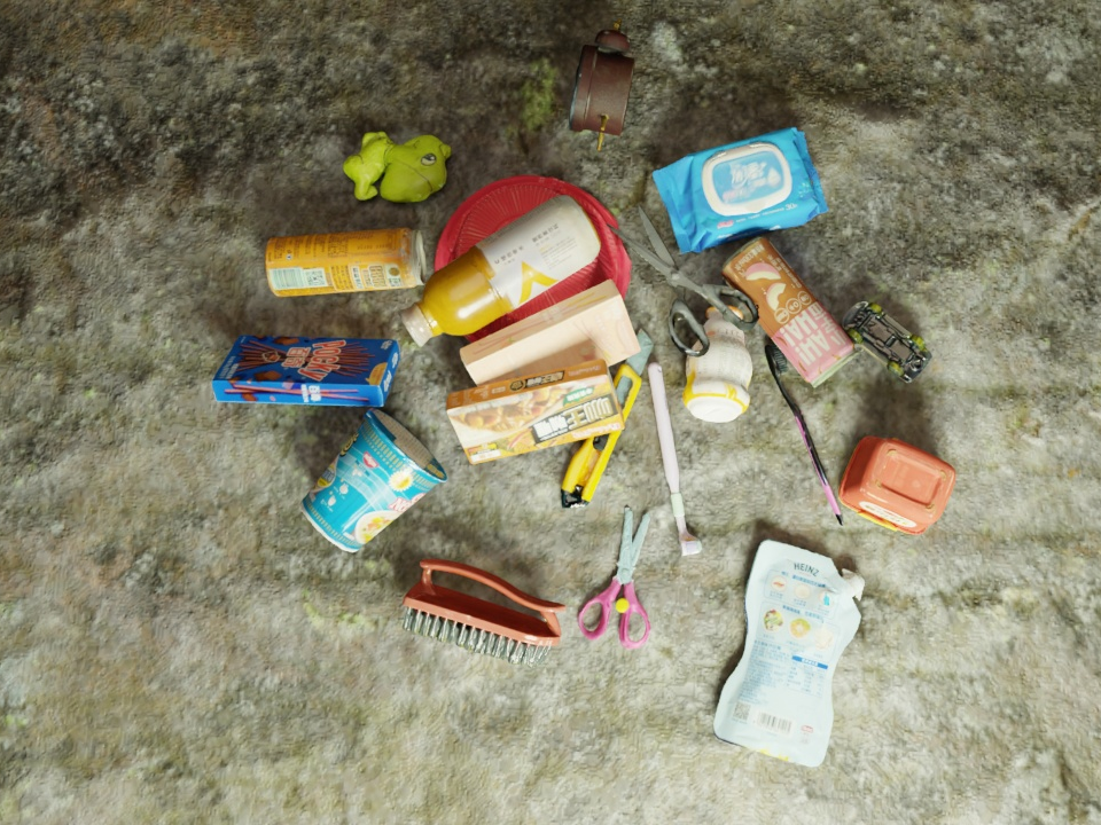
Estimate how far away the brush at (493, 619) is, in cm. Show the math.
Opposite edges: (410, 588), (561, 637)
Real size across the line of sight ≈ 14.6 cm
Apparent size = √((561 − 410)² + (637 − 588)²) = 159 px
Focal length ≈ 1050 px
Depth = focal length × real size / apparent size = 1050 × 14.6 / 159 = 96.4 cm
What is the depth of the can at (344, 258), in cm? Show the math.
Opposite edges: (265, 268), (425, 256)
Real size across the line of sight ≈ 15.5 cm
Apparent size = √((425 − 265)² + (268 − 256)²) = 160 px
Depth = focal length × real size / apparent size = 1050 × 15.5 / 160 = 101.7 cm
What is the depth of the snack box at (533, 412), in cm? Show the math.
Opposite edges: (453, 430), (614, 394)
Real size across the line of sight ≈ 15.4 cm
Apparent size = √((614 − 453)² + (430 − 394)²) = 165 px
Depth = focal length × real size / apparent size = 1050 × 15.4 / 165 = 98.0 cm
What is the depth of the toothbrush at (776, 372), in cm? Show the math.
Opposite edges: (766, 336), (841, 524)
Real size across the line of sight ≈ 19.6 cm
Apparent size = √((841 − 766)² + (524 − 336)²) = 202 px
Depth = focal length × real size / apparent size = 1050 × 19.6 / 202 = 101.9 cm
